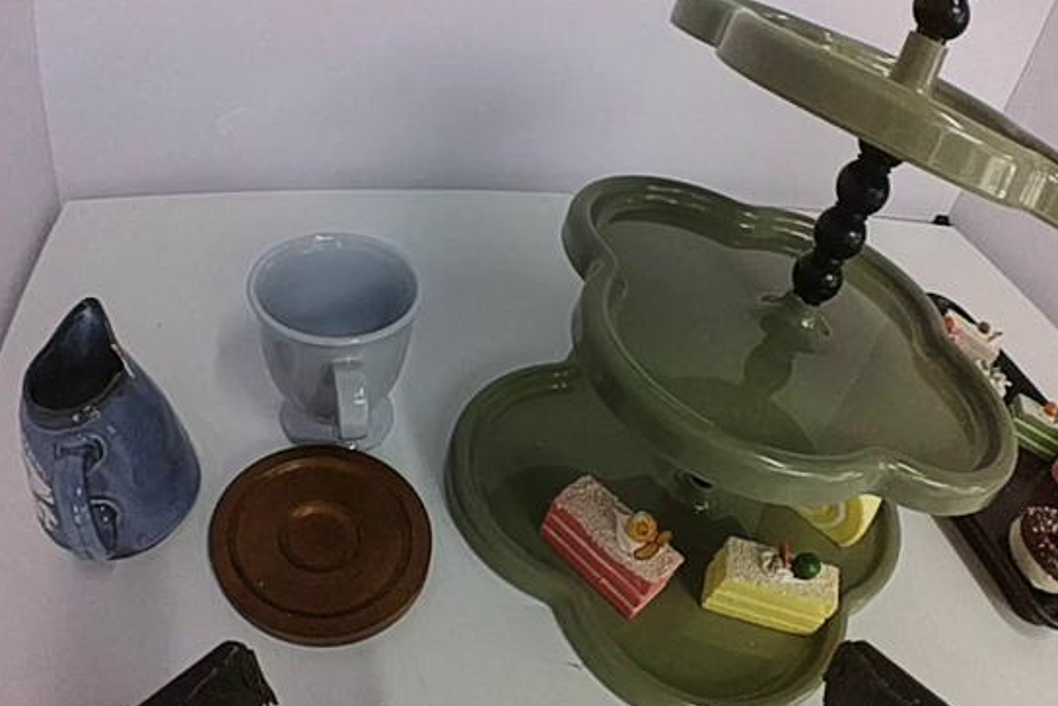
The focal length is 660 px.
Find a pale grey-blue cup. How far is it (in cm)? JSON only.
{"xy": [331, 296], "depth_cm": 33.9}
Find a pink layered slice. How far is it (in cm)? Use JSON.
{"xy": [582, 516], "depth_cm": 30.9}
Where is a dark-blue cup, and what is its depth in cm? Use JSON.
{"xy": [107, 448], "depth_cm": 23.7}
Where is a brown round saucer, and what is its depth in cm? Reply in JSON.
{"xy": [319, 533], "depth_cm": 30.1}
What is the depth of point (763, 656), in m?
0.30
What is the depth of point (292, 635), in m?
0.26
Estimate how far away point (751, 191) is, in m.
0.72
